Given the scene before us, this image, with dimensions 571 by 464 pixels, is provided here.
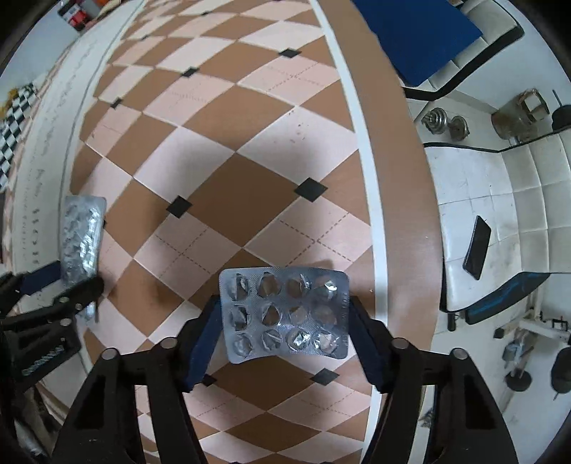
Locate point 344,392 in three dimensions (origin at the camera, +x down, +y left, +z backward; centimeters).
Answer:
(9.9, -3.9, -11.6)

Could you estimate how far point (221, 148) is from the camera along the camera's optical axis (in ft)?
0.397

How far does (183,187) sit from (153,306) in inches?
3.14

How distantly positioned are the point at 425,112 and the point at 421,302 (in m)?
0.997

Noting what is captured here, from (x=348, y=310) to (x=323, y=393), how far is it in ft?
0.222

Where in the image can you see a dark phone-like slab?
(476, 248)

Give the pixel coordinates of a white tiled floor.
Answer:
(470, 355)

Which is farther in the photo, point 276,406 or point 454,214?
point 454,214

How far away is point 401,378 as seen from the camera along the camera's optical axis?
0.053m

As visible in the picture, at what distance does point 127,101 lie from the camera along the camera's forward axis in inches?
4.73

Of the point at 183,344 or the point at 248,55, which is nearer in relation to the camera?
the point at 183,344

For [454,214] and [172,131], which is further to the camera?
[454,214]

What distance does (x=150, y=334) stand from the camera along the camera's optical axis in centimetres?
12.1

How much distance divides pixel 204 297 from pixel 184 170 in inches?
3.10

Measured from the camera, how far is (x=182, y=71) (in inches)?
4.69

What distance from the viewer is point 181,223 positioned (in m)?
0.122

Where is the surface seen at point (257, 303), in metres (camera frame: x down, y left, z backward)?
(0.029, 0.013, -0.101)

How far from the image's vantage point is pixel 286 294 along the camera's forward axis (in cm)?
10.2

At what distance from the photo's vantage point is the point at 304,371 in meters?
0.119
